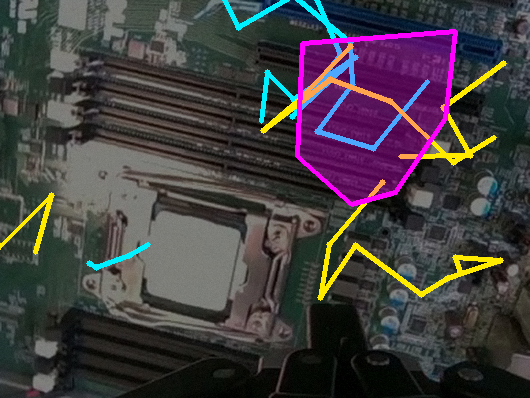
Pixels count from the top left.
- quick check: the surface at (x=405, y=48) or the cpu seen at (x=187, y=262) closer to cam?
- The surface at (x=405, y=48).
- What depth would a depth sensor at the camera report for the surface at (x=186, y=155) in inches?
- Roughly 9.0 inches.
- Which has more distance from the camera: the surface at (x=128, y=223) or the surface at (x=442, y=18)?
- The surface at (x=128, y=223).
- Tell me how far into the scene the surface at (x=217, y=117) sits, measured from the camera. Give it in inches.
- Roughly 8.7 inches.
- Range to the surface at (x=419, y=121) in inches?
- Roughly 8.4 inches.
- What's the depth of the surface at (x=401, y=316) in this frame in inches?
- Roughly 9.6 inches.
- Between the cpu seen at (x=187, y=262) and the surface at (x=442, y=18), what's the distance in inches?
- Roughly 5.7 inches.
